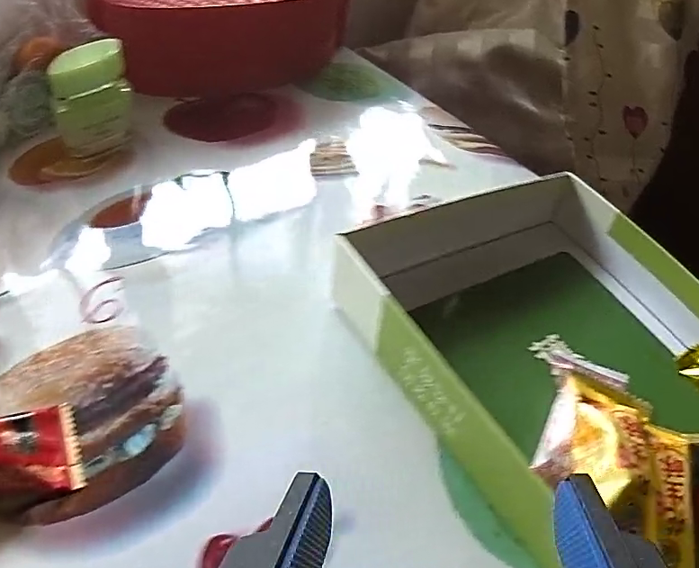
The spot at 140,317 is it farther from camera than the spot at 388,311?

Yes.

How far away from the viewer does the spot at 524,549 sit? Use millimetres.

Approximately 171 millimetres.

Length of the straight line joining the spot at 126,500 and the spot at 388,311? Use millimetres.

Approximately 119 millimetres.

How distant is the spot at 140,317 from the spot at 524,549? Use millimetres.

Approximately 185 millimetres.

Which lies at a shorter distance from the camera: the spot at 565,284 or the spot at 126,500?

The spot at 126,500.

